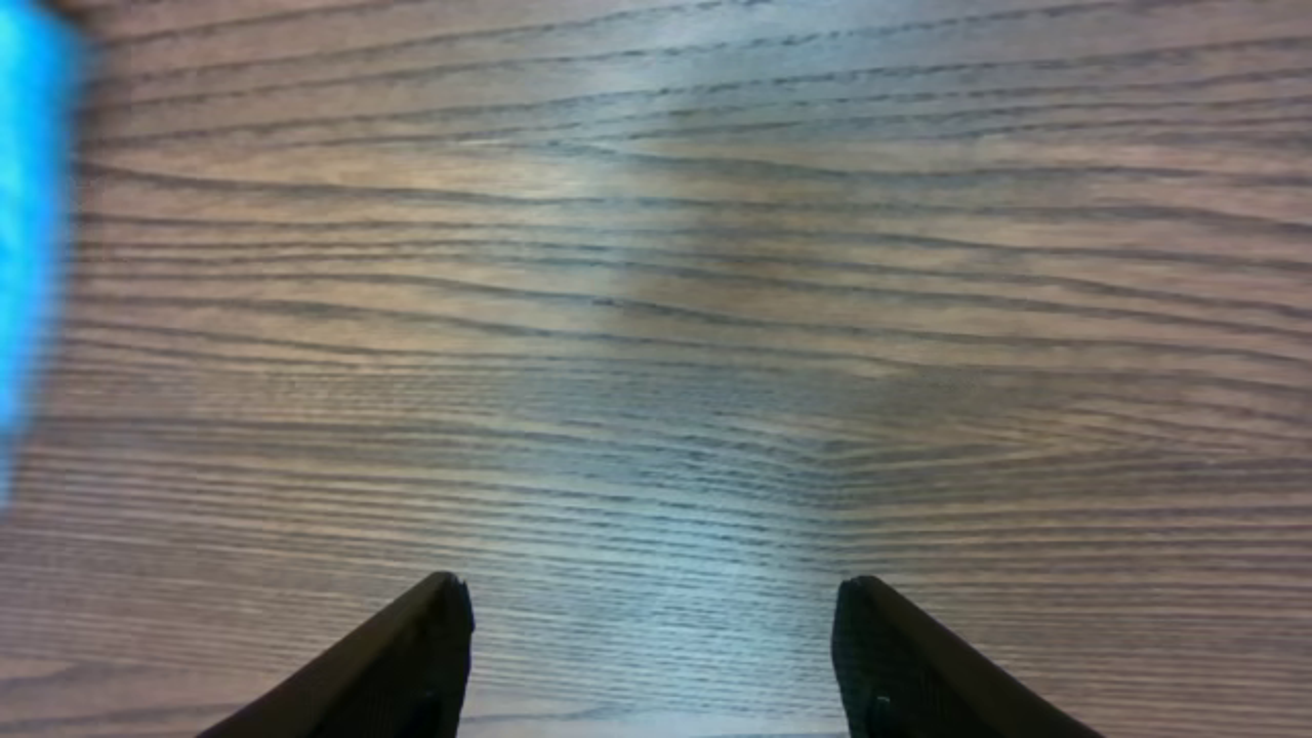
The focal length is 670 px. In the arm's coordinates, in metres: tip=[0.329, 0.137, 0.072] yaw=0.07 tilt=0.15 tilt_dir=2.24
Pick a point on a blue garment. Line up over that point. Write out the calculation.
Blue garment: at (37, 42)
Going straight down, the gripper lands at: (677, 408)
Offset right in the image ≈ -0.157 m
Offset up in the image ≈ 0.088 m
Image right, in the arm's axes = (cos(yaw), sin(yaw)) = (cos(0.07), sin(0.07)) = (0.998, 0.070)
Image up, in the arm's axes = (-sin(yaw), cos(yaw)) = (-0.070, 0.998)
Move = offset right × image right + offset up × image up = -0.157 × (0.998, 0.070) + 0.088 × (-0.070, 0.998) = (-0.163, 0.077) m
New position = tip + move = (0.329, 0.137) + (-0.163, 0.077) = (0.166, 0.214) m
Distance to move = √((-0.163)² + 0.077²) = 0.180 m
Lined up already (within 0.02 m)? 0.180 ≥ 0.02, so no
